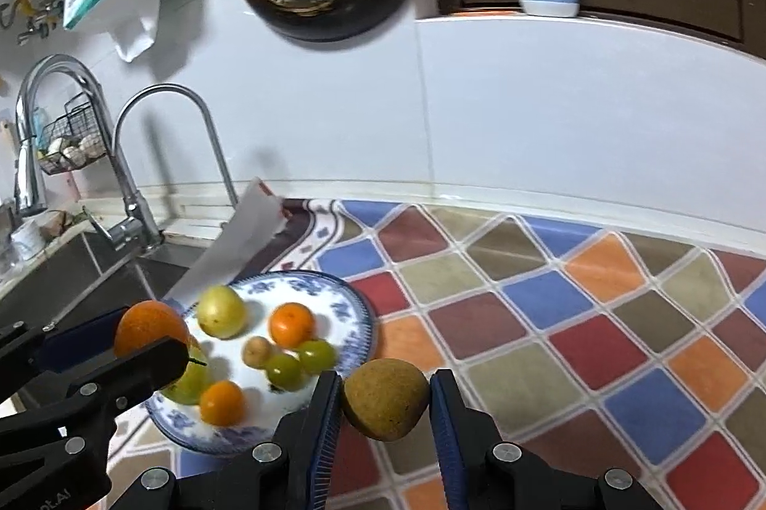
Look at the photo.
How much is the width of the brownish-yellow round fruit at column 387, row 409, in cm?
Around 2.7cm, I'd say.
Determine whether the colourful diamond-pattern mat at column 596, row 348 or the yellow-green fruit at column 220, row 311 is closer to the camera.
That would be the colourful diamond-pattern mat.
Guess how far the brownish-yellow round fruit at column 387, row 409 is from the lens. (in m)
Roughly 0.106m from the viewpoint.
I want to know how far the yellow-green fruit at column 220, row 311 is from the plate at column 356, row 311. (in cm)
Best guess: 12.3cm.
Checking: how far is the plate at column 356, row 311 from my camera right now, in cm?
I'd estimate 33.4cm.
